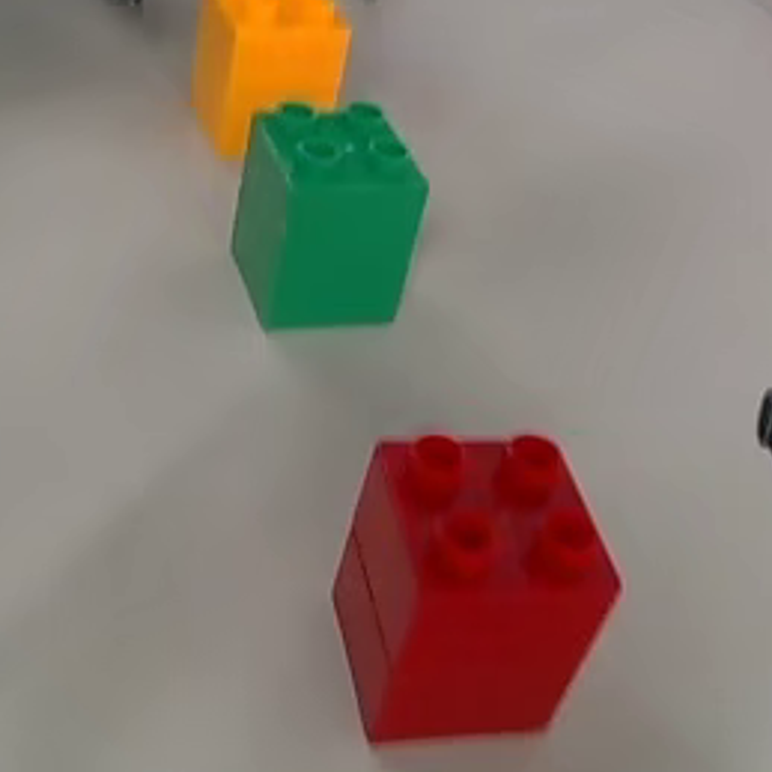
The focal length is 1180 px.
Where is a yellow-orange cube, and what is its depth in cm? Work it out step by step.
Position in the image: (269, 49)
Edge pixels: (198, 58), (344, 66)
Size in the image = √((344 - 198)² + (66 - 58)²) = 146 px
Actual size ≈ 4.0 cm
Depth = focal length · actual size / size in the image = 1180 · 4.0 / 146 = 32.3 cm
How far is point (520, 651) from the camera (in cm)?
18.0
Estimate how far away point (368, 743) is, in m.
0.191
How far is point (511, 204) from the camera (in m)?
0.328
